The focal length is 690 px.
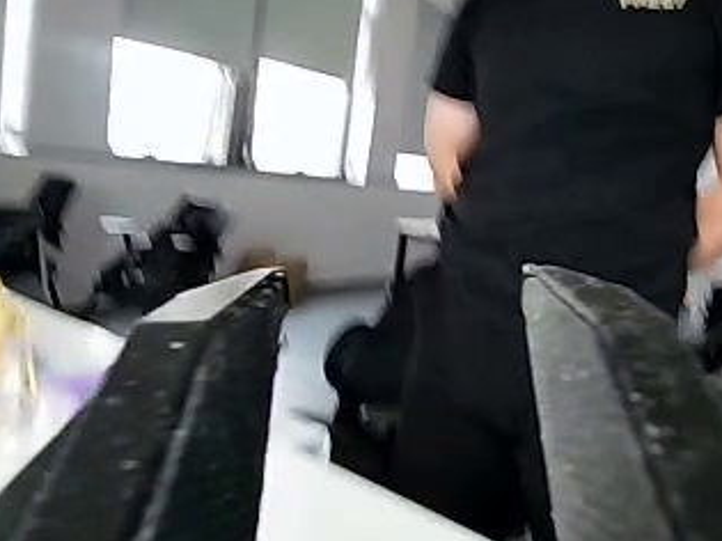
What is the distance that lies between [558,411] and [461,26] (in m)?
0.941

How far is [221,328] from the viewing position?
0.077 m

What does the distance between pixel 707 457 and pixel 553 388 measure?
0.080 feet

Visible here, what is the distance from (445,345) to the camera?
3.132 ft

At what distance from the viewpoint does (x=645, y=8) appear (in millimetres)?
821

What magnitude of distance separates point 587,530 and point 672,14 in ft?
2.906

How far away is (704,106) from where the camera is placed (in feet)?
2.706

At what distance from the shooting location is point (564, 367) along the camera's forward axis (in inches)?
3.12

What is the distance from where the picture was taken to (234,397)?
75 mm

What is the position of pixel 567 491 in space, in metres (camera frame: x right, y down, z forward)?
(0.023, 0.024, 0.077)

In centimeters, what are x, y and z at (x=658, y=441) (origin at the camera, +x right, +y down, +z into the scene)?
(2.6, 1.5, 6.1)

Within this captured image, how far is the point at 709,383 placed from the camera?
0.066 metres

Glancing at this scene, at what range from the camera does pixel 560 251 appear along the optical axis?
0.868 meters

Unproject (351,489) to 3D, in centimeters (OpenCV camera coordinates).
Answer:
(-1.0, 25.3, 81.7)

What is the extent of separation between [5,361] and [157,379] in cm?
84.2

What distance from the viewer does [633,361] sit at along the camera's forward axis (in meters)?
0.069

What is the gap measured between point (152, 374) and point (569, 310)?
46 millimetres
